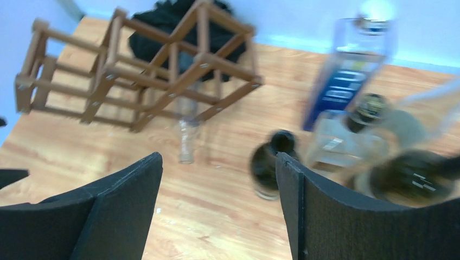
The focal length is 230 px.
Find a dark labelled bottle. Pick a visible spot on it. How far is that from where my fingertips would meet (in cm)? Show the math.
Where the fingertips would meet: pixel (218, 159), depth ≈ 14.9 cm
Dark labelled bottle: pixel (411, 181), depth ≈ 28.4 cm
Forward = object depth - fingertip depth = 28.4 - 14.9 = 13.5 cm
Right of the fingertips ≈ 23.2 cm
Down from the fingertips ≈ 4.6 cm
Straight-line distance = √(forward² + right² + down²) = √(13.5² + 23.2² + 4.6²) = 27.2 cm
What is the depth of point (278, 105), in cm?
55.5
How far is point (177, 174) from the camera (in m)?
0.53
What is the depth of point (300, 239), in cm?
10.0
